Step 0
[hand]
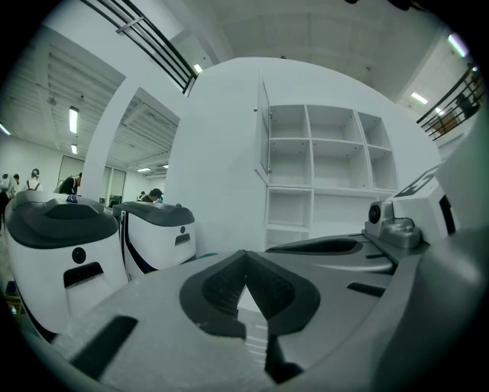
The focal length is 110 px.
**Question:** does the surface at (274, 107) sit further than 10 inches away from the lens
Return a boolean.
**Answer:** true

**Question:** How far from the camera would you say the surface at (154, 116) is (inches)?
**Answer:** 60.6 inches

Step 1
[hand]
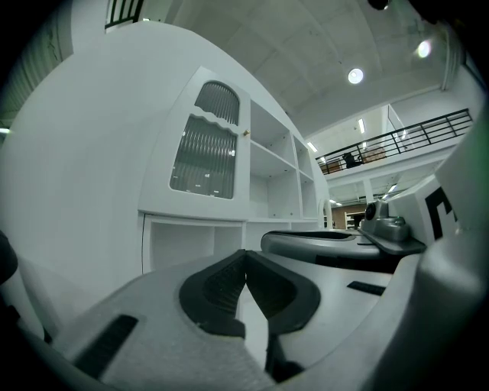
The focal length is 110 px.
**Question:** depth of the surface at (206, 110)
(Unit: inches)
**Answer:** 13.4 inches

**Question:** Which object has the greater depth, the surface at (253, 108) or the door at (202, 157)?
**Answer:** the surface at (253, 108)

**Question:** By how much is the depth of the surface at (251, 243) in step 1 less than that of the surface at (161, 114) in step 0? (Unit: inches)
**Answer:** 26.2 inches

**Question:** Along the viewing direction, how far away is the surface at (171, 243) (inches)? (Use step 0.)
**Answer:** 25.8 inches

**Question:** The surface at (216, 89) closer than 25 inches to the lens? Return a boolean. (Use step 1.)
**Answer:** true

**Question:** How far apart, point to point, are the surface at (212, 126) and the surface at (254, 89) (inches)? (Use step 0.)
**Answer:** 27.6 inches

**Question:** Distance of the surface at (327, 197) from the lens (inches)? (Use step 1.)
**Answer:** 77.6 inches

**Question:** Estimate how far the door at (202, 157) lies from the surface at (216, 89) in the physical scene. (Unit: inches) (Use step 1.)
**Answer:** 13.7 inches

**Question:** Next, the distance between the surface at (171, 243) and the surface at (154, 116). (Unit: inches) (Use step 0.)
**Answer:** 88.5 inches

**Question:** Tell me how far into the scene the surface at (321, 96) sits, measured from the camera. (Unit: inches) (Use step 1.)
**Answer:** 135.6 inches

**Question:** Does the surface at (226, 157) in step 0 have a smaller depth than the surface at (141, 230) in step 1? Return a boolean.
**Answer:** false

